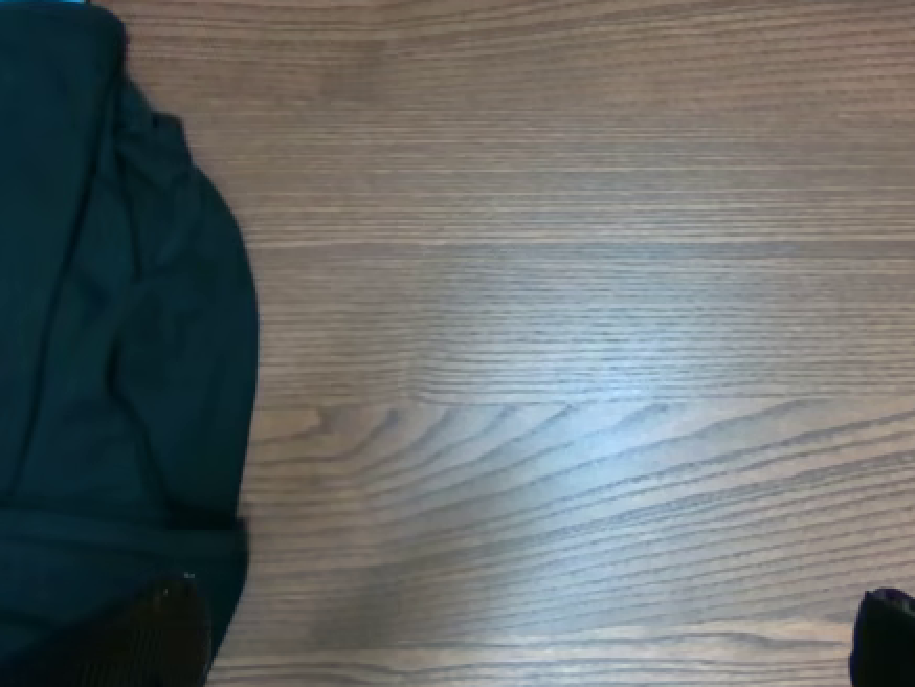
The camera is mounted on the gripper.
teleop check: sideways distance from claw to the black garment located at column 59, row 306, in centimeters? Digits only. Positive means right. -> -22.3
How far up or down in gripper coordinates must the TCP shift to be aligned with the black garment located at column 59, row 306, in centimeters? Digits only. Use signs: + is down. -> 4.0
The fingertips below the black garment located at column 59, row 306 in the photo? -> yes
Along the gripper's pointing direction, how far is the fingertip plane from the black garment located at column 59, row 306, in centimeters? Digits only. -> 22.7
